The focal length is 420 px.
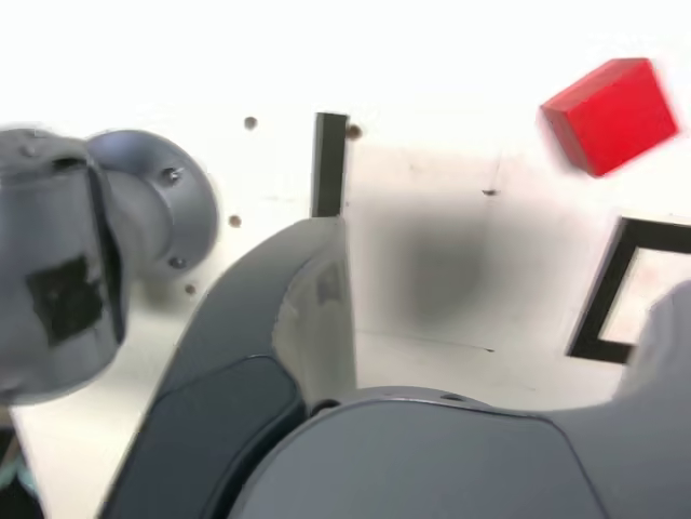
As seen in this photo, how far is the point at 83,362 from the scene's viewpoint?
0.207 metres

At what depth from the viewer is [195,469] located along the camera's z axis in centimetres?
6.1

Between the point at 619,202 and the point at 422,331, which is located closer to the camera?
the point at 619,202

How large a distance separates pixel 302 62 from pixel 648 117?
0.588ft

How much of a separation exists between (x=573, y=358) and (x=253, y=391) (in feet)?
0.978

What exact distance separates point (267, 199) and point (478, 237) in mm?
141

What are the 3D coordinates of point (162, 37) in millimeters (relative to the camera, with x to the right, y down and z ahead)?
(-106, -131, 246)

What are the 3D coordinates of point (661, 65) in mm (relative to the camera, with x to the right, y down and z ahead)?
(168, -102, 220)

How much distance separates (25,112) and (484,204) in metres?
0.305

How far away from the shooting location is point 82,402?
1.272ft

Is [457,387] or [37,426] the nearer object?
[457,387]

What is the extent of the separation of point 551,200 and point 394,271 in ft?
0.353

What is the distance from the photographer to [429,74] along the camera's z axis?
23.6 cm

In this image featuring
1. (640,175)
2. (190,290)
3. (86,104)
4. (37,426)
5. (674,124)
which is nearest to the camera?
(674,124)

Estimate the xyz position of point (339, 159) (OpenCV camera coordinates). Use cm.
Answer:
(-0.2, -6.3, 26.3)

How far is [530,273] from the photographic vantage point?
0.914 feet

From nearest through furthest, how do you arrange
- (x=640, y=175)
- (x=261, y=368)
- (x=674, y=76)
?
1. (x=261, y=368)
2. (x=674, y=76)
3. (x=640, y=175)

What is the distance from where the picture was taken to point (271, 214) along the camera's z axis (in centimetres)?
28.4

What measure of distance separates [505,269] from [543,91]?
11.1 cm

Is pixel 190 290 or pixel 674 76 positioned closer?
pixel 674 76

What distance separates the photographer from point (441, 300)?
0.968ft

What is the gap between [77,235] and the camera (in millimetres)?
184

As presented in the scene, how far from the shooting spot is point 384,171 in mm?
262
